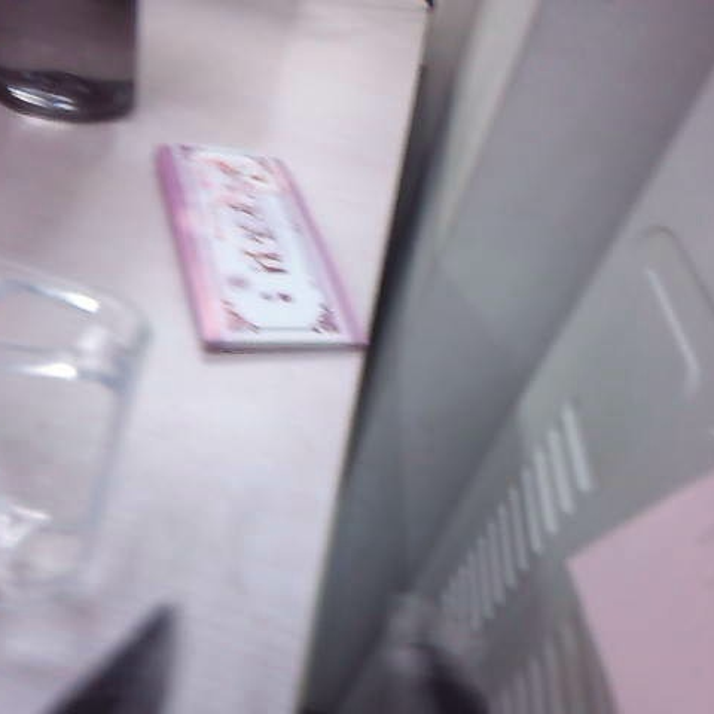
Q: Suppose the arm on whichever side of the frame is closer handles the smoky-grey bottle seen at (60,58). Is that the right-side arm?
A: No.
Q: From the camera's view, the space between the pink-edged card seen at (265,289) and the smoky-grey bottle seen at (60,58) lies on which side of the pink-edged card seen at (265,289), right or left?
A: Left.
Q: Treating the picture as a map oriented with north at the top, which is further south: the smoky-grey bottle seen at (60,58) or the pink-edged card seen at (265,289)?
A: The pink-edged card.
